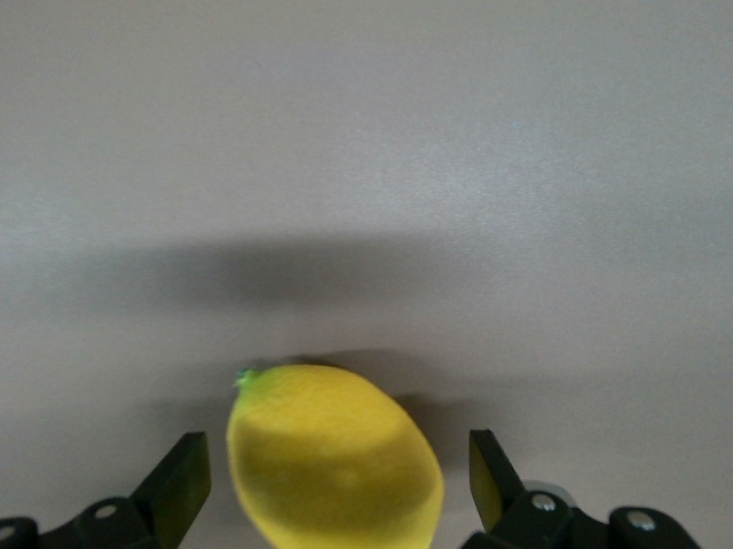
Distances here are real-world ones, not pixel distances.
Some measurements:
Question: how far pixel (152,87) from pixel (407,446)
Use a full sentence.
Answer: Pixel (407,446) lies at a distance from pixel (152,87) of about 17.2 centimetres.

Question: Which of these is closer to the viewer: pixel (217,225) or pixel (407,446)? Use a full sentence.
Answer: Between pixel (217,225) and pixel (407,446), the one closer to the camera is pixel (407,446).

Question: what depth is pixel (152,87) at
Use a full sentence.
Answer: The distance between the camera and pixel (152,87) comes out to 18.0 centimetres.

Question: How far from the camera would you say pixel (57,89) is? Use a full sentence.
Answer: Relative to the camera, pixel (57,89) sits at a depth of 18.2 centimetres.

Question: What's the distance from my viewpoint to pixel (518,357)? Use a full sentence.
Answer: Pixel (518,357) has a depth from the camera of 18.6 centimetres.

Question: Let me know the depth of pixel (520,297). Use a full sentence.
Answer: The distance between the camera and pixel (520,297) comes out to 18.3 centimetres.

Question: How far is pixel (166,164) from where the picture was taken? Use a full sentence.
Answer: From the lens, pixel (166,164) is about 18.3 centimetres away.

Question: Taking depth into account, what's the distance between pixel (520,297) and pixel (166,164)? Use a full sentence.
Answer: The real-world distance between pixel (520,297) and pixel (166,164) is approximately 15.7 centimetres.

